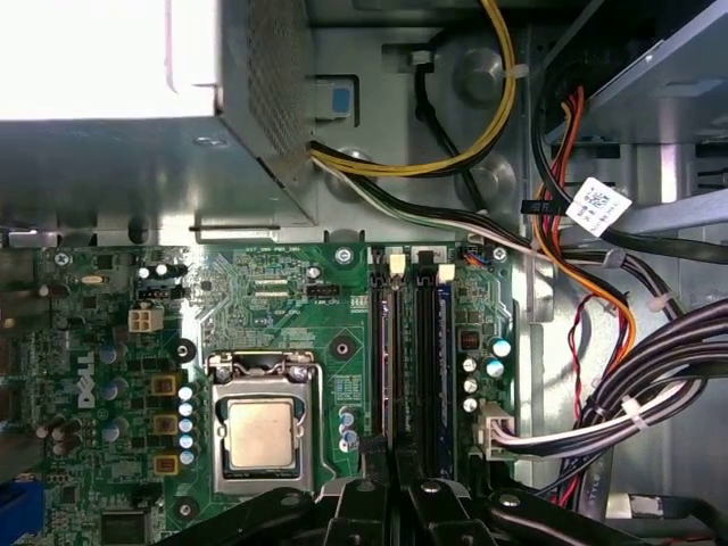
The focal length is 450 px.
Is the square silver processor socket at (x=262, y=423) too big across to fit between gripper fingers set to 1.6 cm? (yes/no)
yes
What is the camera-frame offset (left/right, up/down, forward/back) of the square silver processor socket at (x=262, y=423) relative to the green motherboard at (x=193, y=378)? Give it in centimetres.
3.3 cm to the right, 2.0 cm down and 0.4 cm back
